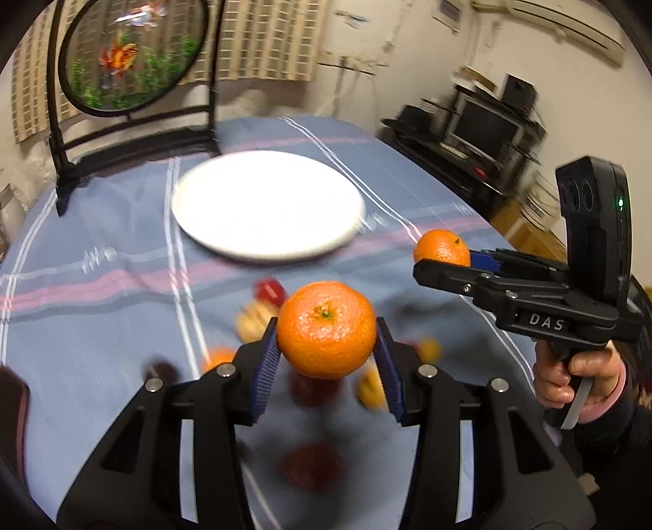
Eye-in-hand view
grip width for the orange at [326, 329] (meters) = 0.043
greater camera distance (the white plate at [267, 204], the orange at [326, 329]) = white plate
